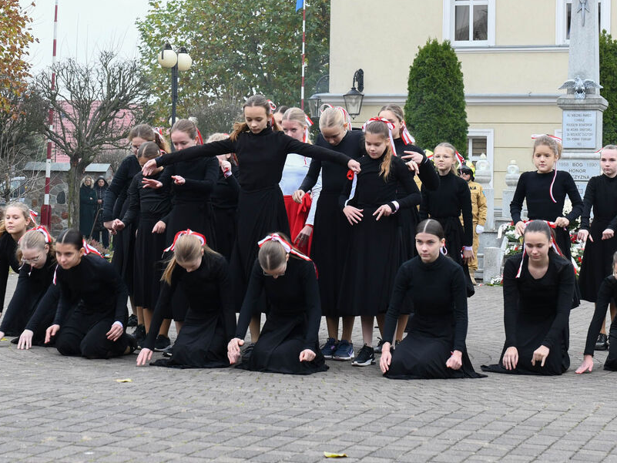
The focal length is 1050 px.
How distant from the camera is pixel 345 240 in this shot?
885 centimetres

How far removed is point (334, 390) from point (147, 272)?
9.28 ft

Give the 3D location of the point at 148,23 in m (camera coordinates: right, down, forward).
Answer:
(-7.74, -10.05, 50.97)

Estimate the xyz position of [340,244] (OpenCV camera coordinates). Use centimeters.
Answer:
(27, 11, 885)

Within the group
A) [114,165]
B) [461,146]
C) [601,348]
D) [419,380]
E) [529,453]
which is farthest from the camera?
[114,165]

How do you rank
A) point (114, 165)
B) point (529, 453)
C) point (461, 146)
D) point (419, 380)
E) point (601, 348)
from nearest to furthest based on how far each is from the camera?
1. point (529, 453)
2. point (419, 380)
3. point (601, 348)
4. point (461, 146)
5. point (114, 165)

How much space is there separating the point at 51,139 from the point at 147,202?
2197cm

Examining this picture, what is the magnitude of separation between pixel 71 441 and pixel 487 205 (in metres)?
14.5

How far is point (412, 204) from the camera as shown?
8760mm

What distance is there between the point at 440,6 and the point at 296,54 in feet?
70.9

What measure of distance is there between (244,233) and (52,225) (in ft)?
69.0

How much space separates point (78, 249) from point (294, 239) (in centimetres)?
200

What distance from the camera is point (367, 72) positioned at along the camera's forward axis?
2755 cm

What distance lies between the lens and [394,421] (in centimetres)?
621

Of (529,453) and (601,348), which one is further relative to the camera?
(601,348)

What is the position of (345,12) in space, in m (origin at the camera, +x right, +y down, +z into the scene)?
(0.97, -5.73, 27.54)

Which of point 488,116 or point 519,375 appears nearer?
point 519,375

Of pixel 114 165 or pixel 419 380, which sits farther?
pixel 114 165

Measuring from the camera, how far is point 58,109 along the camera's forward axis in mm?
32775

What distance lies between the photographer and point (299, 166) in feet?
32.7

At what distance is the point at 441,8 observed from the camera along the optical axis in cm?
2675

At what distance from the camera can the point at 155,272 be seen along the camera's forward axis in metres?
9.36

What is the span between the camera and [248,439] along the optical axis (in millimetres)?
5677
